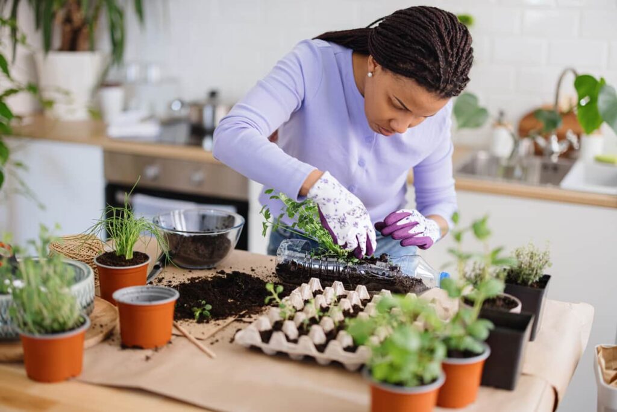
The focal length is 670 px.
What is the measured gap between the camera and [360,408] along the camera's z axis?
3.31ft

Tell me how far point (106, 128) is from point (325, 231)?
6.70 ft

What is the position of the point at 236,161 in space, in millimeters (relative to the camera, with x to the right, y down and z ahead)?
(-159, -98, 1467)

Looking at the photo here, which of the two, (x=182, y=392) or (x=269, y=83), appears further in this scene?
(x=269, y=83)

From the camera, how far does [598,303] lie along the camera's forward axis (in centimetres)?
231

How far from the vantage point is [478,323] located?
951 mm

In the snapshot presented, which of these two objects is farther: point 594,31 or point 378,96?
point 594,31

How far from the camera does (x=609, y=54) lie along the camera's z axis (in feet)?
8.76

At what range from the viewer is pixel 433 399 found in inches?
36.0

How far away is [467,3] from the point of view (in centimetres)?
282

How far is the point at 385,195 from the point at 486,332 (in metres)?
0.90

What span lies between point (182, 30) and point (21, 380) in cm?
262

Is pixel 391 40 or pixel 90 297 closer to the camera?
pixel 90 297

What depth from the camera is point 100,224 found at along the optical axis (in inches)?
57.2

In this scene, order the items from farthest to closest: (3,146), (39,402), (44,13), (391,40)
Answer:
(44,13)
(3,146)
(391,40)
(39,402)

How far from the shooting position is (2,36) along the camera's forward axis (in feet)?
10.7

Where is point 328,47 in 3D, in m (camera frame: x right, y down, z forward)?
(0.05, -0.40, 1.67)

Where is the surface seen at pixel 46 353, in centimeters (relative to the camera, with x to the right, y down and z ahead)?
(-40, 22, 102)

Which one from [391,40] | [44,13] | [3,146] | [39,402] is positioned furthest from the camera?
[44,13]

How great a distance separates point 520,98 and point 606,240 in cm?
81

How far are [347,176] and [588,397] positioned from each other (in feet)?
3.81

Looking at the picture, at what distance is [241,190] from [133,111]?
0.89 metres

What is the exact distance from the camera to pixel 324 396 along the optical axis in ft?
3.38
